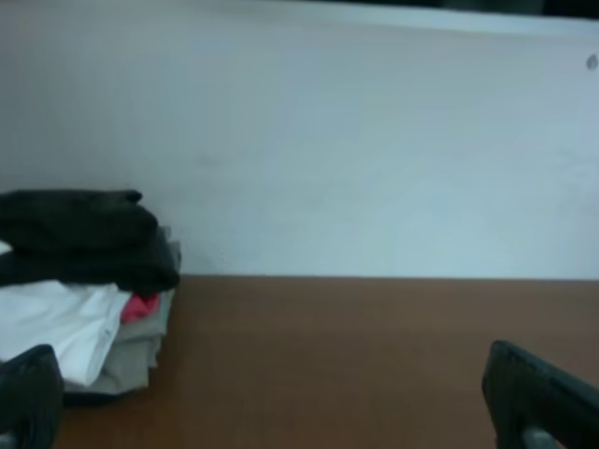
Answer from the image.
lateral gap from the fingertips to the dark fabric @ (x=49, y=221) = left: 22.7 cm
TCP approach distance the dark fabric @ (x=49, y=221) = 31.3 cm
